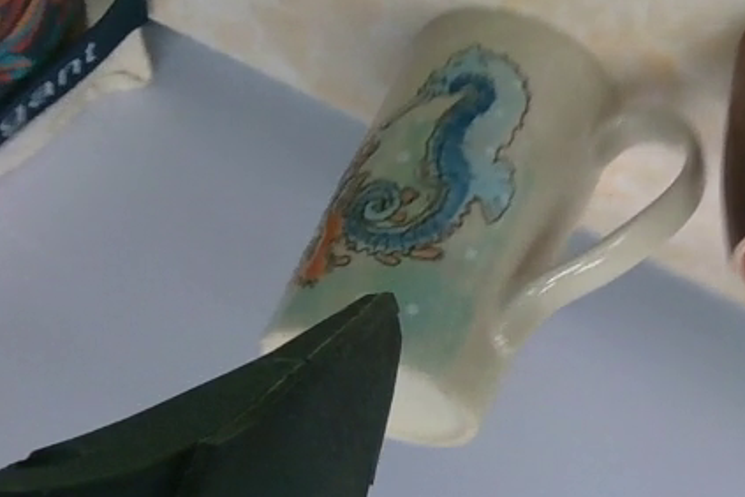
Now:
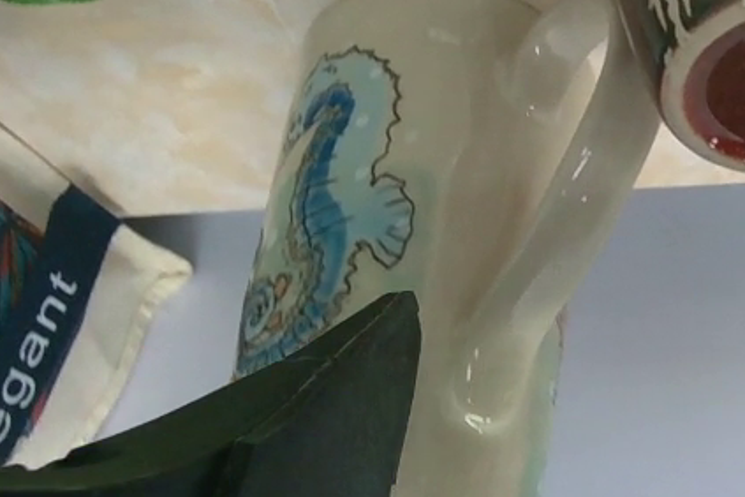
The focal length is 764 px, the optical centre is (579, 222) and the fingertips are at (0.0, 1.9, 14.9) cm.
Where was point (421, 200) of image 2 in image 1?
[522, 188]
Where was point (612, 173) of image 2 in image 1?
[642, 237]
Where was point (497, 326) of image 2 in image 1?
[533, 292]
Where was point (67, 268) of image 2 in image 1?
[99, 43]
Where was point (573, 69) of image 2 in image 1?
[627, 150]
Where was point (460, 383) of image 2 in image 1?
[502, 317]
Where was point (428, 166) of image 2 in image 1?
[532, 168]
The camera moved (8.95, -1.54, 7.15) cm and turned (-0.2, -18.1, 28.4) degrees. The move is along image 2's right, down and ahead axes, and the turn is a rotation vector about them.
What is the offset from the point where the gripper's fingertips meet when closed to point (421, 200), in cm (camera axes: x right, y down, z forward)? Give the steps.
Match in image 1: (522, 188)
Lens distortion: small
Without the rotation = (522, 188) rotated by (0.2, 18.1, -28.4) degrees = (747, 157)
Disparity in x = 747 - 421 = 326 px
Pixels from centre = 747 - 579 = 168 px
Depth = (focal length * move right - pixels from centre * move ahead) / disparity = (764 * 8.95 - 168 * 7.15) / 326 = (6837.8 - 1201.2) / 326 = 5636.6 / 326 = 17.3 cm
Right of the camera = (x - centre x) * depth / focal length = (421 - 579) * 17.3 / 764 = -3.6 cm
Down from the camera = (y - centre y) * depth / focal length = (200 - 222) * 17.3 / 764 = -0.5 cm
From the fingertips = (right, down, depth) - fingertips = (-3.6, -0.5, 17.3) - (0.0, 1.9, 14.9) = (-3.6, -2.4, 2.4) cm
Between the fingers? no
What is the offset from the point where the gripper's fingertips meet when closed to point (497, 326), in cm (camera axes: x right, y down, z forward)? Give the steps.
Match in image 1: (533, 292)
Lens distortion: small
Without the rotation = (533, 292) rotated by (0.2, 18.1, -28.4) degrees = (809, 245)
Disparity in x = 809 - 497 = 312 px
Pixels from centre = 809 - 579 = 230 px
Depth = (focal length * move right - pixels from centre * move ahead) / disparity = (764 * 8.95 - 230 * 7.15) / 312 = (6837.8 - 1644.5) / 312 = 5193.3 / 312 = 16.6 cm
Right of the camera = (x - centre x) * depth / focal length = (497 - 579) * 16.6 / 764 = -1.8 cm
Down from the camera = (y - centre y) * depth / focal length = (326 - 222) * 16.6 / 764 = 2.3 cm
From the fingertips = (right, down, depth) - fingertips = (-1.8, 2.3, 16.6) - (0.0, 1.9, 14.9) = (-1.8, 0.4, 1.7) cm
Between the fingers? maybe
